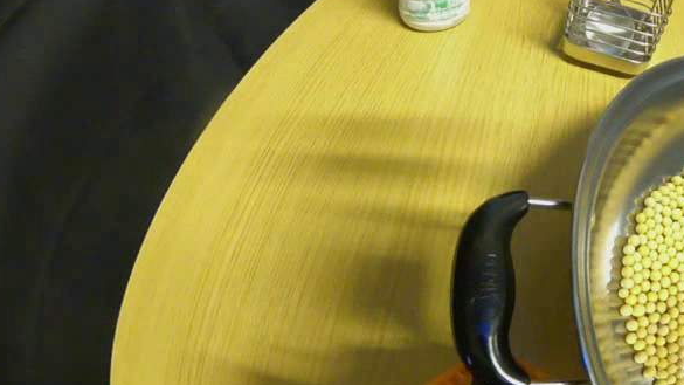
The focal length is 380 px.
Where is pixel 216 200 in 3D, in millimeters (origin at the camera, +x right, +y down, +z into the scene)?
(-94, 6, 266)

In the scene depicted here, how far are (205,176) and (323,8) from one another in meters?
0.237

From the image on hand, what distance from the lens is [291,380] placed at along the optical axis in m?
0.185

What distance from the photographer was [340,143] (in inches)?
10.17

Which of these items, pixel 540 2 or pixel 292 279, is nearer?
pixel 292 279

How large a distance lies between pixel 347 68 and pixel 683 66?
24.6cm

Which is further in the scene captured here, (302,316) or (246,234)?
(246,234)

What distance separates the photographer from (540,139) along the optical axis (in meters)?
0.215

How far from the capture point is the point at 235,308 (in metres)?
0.219

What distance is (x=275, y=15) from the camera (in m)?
0.688

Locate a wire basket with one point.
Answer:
[620, 4]

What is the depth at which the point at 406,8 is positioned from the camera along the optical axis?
29.2 centimetres

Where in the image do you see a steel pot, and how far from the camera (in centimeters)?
(681, 115), 14.7 centimeters

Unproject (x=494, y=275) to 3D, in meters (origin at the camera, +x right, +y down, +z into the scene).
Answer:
(0.047, 0.031, 0.111)

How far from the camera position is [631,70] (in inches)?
8.20

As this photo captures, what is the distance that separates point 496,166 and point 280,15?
662 millimetres

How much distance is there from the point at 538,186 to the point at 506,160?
28mm

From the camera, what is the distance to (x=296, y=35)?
353 millimetres

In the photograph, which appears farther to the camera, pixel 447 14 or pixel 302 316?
pixel 447 14
